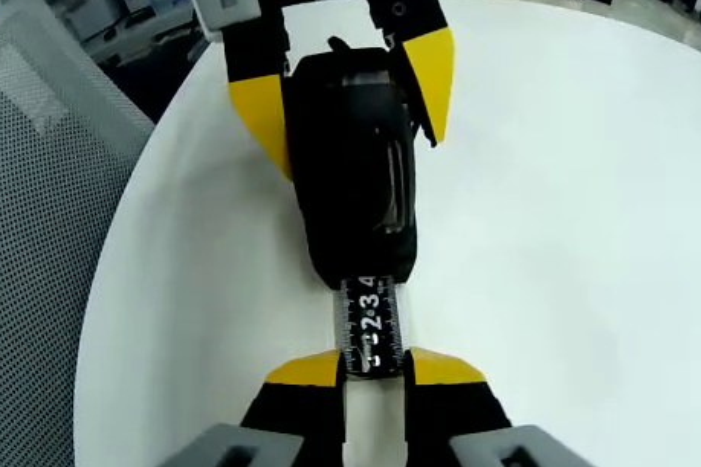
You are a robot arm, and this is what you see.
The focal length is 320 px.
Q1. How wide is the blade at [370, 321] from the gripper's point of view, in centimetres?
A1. The physical width of the blade at [370, 321] comes out to 2.1 cm.

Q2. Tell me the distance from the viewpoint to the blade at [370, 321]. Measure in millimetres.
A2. Relative to the camera, the blade at [370, 321] sits at a depth of 123 mm.

